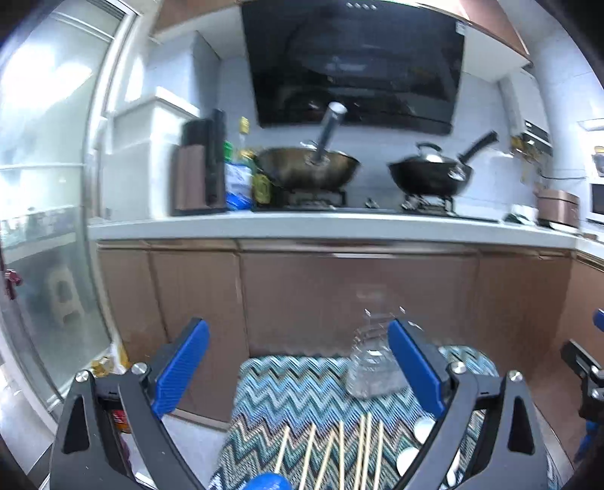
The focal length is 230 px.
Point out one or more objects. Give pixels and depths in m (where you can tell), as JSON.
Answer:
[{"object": "holder", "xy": [372, 368], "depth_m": 0.357}, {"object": "chopsticks", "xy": [340, 452]}]

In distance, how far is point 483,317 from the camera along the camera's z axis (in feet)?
1.539

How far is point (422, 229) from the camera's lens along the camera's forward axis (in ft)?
1.402

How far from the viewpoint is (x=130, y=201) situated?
19.19 inches

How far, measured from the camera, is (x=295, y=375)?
0.460 m

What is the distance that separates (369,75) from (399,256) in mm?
624

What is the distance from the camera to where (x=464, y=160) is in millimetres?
491

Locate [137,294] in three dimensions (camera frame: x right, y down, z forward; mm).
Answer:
(-473, 118, 550)

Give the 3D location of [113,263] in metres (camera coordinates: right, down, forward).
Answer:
(-0.565, 0.030, 0.539)

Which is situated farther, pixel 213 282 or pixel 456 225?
pixel 213 282

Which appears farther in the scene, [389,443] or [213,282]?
[213,282]

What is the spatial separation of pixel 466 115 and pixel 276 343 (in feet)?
4.414

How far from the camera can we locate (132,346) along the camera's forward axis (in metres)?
0.612

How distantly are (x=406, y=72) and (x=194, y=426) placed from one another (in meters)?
1.553

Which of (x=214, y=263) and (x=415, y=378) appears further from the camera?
(x=214, y=263)

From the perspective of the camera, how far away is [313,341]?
0.522 meters

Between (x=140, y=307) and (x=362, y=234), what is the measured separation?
0.641 meters

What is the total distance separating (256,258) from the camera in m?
0.483
